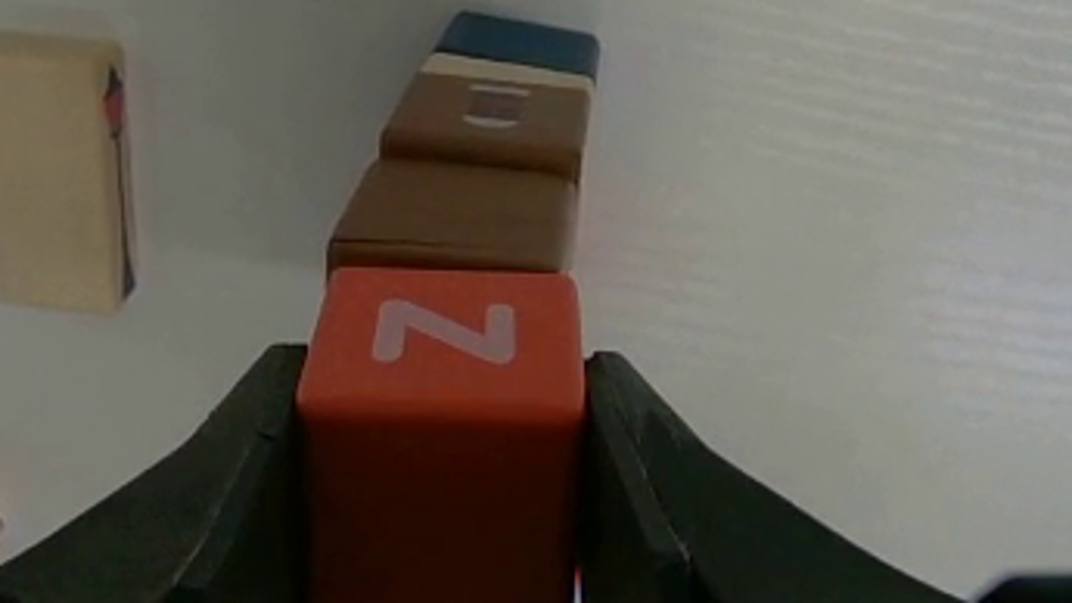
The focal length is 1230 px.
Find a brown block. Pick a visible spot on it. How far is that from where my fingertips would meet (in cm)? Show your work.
Where the fingertips would meet: at (444, 364), depth ≈ 14.9 cm
Brown block: at (421, 216), depth ≈ 15.9 cm
Forward = object depth - fingertip depth = 15.9 - 14.9 = 1.0 cm
Right of the fingertips ≈ -0.3 cm
Down from the fingertips ≈ -1.8 cm
Straight-line distance = √(forward² + right² + down²) = √(1.0² + (-0.3)² + (-1.8)²) = 2.1 cm
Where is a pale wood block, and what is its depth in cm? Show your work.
Location: (48, 94)
Edge pixels: (43, 36), (59, 309)
Apparent span = √((59 - 43)² + (309 - 36)²) = 273 px
Real span ≈ 6.1 cm
Distance = focal length × real span / apparent span = 1230 × 6.1 / 273 = 27.5 cm
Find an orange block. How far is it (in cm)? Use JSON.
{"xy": [439, 390], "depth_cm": 12.2}
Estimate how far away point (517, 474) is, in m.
0.122
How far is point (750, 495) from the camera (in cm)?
9.5
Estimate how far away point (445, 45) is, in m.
0.227
